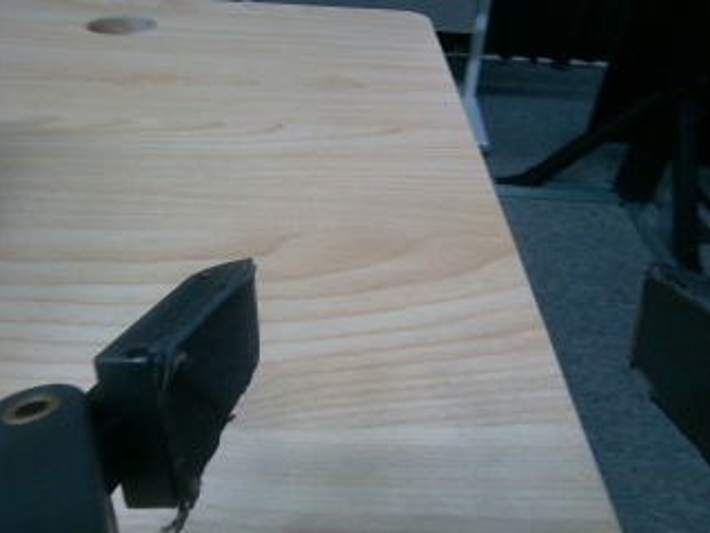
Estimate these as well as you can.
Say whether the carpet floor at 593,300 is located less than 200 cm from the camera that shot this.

yes

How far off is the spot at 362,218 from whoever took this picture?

about 20.9 cm

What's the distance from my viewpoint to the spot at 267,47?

about 36.6 cm

